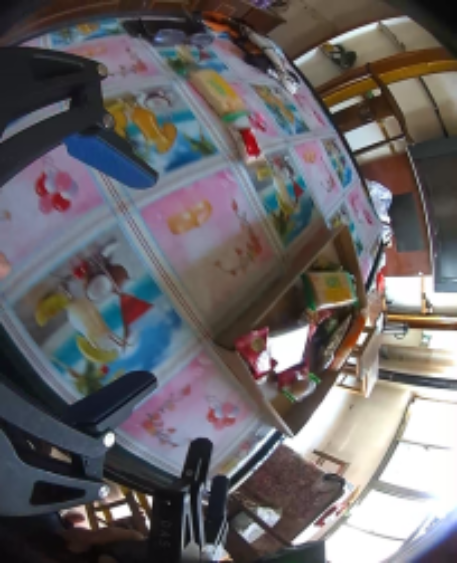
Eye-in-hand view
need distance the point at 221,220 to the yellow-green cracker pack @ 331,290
17.0 cm.
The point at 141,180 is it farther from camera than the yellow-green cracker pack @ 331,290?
No.
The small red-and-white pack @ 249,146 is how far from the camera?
23.4 cm.
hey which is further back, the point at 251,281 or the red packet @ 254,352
The point at 251,281.
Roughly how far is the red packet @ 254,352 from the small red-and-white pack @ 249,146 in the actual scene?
24.1 cm.
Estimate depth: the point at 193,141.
21.3 cm.
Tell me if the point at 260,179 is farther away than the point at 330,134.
No.
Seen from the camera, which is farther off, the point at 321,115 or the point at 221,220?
The point at 321,115.
